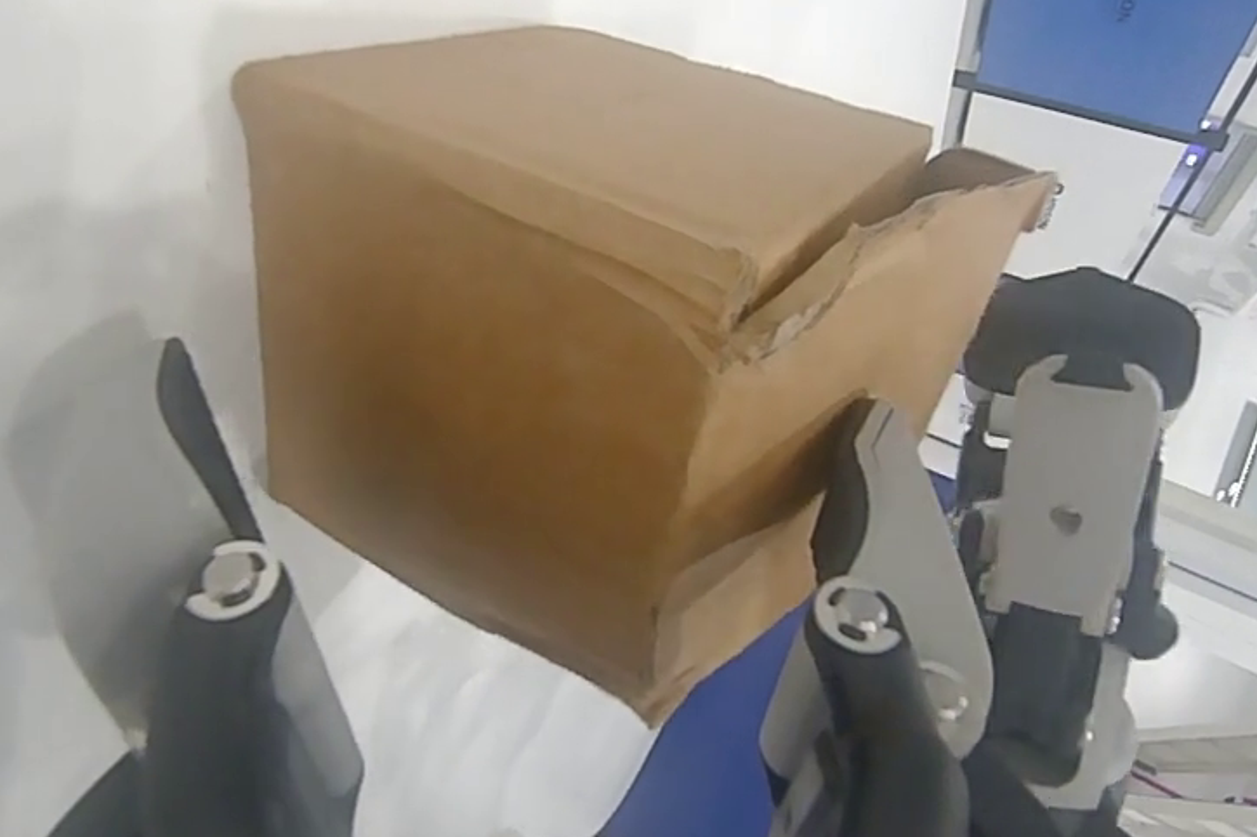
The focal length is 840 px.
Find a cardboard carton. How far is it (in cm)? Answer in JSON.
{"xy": [577, 297], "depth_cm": 9.9}
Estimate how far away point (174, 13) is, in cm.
10.4
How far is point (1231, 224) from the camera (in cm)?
559.2
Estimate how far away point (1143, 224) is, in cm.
398.9
